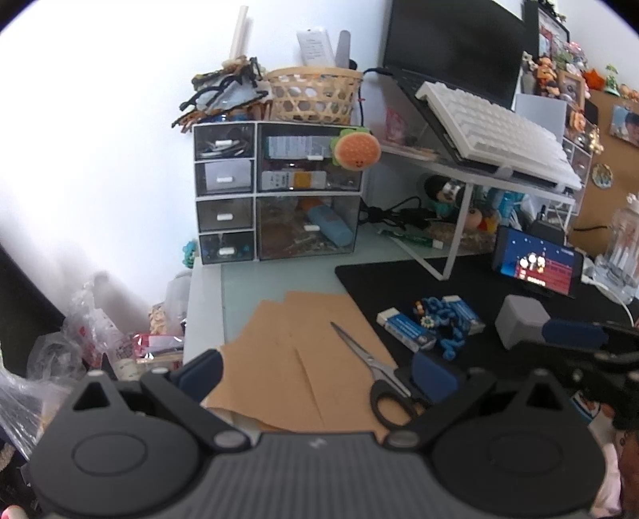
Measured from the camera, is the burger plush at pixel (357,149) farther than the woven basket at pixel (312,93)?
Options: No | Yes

Yes

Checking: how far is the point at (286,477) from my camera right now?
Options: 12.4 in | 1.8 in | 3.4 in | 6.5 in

1.8 in

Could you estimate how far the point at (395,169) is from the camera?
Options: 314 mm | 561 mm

561 mm

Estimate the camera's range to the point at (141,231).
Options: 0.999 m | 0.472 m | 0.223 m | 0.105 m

0.472 m

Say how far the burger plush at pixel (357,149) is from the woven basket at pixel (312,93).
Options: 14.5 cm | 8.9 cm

8.9 cm

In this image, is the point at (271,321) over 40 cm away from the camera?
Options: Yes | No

No

